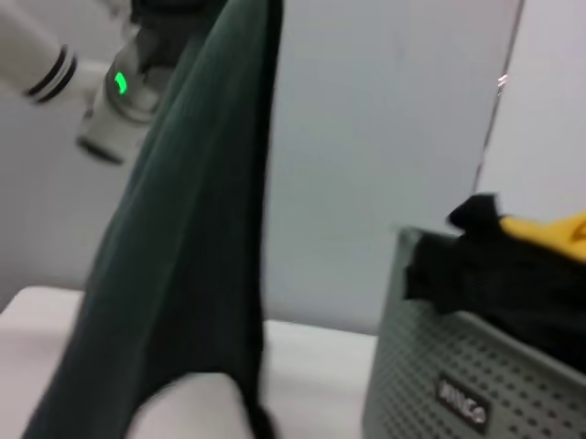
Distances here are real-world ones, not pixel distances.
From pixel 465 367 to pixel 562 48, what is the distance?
21.77 inches

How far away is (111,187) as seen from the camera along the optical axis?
0.72 meters

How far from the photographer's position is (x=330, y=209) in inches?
31.31

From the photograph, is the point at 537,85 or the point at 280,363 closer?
the point at 280,363

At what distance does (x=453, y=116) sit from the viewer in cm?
82.1

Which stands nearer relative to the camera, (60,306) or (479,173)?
(60,306)

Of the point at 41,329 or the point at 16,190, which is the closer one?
the point at 41,329

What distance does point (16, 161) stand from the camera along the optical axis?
0.69m

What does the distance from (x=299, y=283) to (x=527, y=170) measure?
0.35 meters

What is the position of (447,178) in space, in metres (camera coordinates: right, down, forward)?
(0.222, -0.063, 0.833)

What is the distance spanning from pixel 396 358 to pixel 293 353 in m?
0.22

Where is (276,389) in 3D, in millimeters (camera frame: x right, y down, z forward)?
(-23, 168, 556)

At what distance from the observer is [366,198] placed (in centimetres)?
80.5

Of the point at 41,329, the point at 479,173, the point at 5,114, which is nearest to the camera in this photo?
the point at 41,329

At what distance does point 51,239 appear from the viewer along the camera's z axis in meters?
0.71

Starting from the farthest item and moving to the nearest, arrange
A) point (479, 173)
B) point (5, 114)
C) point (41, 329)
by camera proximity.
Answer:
point (479, 173) > point (5, 114) > point (41, 329)

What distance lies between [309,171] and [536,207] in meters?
0.31

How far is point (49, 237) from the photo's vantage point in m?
0.71

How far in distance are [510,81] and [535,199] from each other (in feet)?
0.64

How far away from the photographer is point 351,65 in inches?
30.41

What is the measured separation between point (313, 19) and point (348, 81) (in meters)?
0.10

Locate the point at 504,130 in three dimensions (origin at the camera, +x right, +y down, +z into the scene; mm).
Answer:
(300, -133, 819)

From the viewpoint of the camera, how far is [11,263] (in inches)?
27.77
